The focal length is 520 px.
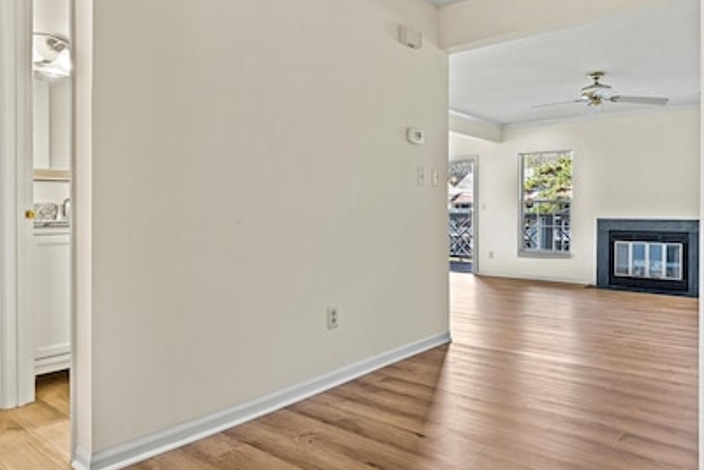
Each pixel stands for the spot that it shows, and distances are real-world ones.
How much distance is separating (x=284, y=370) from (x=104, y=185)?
4.20 feet

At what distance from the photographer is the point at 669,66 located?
4.88 meters

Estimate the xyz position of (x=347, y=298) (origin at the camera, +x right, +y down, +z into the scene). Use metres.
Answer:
(-0.02, 0.36, 3.06)

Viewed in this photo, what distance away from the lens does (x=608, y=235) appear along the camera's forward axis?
7.30 metres

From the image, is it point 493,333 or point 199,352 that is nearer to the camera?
point 199,352

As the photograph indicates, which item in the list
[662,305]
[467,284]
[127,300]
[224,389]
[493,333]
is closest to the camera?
[127,300]

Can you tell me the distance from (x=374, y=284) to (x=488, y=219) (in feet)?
18.8

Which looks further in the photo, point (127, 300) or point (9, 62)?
point (9, 62)

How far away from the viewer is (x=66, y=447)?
86.2 inches

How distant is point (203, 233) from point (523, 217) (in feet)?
22.2

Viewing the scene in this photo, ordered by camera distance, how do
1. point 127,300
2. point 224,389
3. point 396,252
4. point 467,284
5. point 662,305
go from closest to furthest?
point 127,300 < point 224,389 < point 396,252 < point 662,305 < point 467,284

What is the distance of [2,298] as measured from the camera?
2.60 m

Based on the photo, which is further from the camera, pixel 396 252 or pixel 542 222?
pixel 542 222

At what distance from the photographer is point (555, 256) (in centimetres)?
783

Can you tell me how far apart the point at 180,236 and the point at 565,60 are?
409 cm

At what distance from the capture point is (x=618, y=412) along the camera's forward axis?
8.39 ft

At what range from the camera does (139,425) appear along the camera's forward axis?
6.84 ft

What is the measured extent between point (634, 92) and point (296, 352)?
540 cm

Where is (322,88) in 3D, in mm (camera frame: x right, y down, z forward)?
(-160, -810, 2843)

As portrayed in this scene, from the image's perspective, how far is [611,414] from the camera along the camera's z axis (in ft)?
8.31

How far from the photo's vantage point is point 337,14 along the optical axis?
292cm

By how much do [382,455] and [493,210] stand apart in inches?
270

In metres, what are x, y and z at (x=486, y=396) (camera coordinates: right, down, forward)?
(0.71, 0.85, 2.78)
